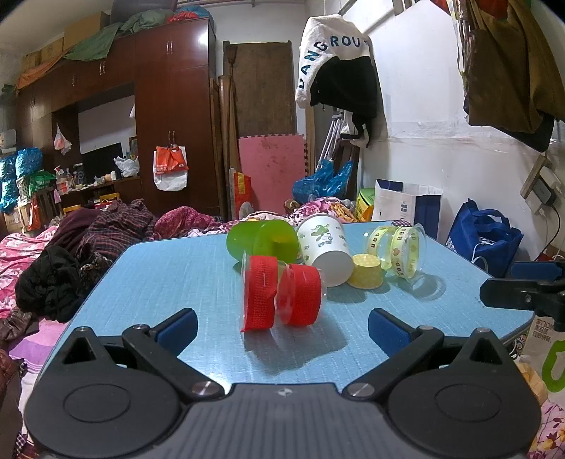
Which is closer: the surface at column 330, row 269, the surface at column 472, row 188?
the surface at column 330, row 269

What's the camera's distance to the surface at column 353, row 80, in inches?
approximately 48 inches

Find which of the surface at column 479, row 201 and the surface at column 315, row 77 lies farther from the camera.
the surface at column 315, row 77

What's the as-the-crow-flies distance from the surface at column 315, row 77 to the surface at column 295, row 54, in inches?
approximately 83 inches

